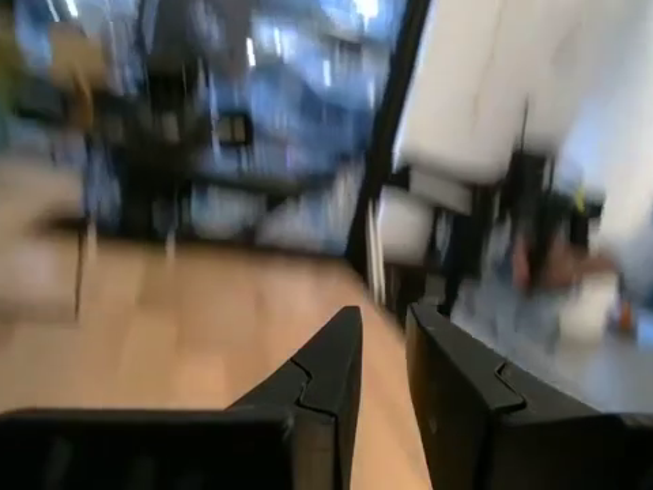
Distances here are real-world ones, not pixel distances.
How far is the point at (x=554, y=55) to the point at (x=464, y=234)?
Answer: 227.9 centimeters
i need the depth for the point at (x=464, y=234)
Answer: 88.2 centimeters or so.
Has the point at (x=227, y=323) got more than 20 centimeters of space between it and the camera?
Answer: Yes
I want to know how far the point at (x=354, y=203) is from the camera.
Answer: The point at (x=354, y=203) sits about 78.2 centimeters away.
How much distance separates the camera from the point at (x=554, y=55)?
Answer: Its depth is about 255.6 centimeters.
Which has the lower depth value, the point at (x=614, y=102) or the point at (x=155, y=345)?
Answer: The point at (x=155, y=345) sits closer.
